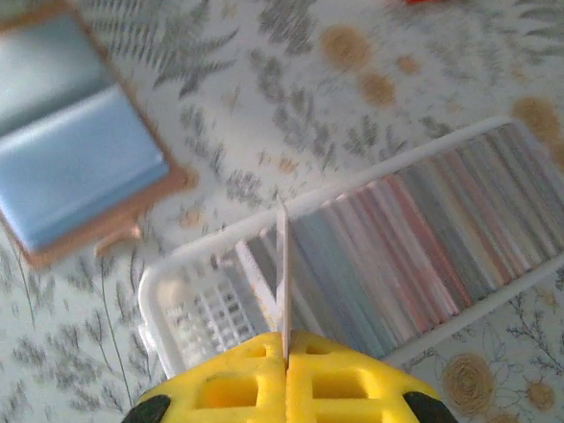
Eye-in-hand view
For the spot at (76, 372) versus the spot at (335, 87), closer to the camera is the spot at (76, 372).
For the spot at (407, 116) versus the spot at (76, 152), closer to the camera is the spot at (76, 152).
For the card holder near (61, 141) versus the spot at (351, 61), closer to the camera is the card holder near (61, 141).
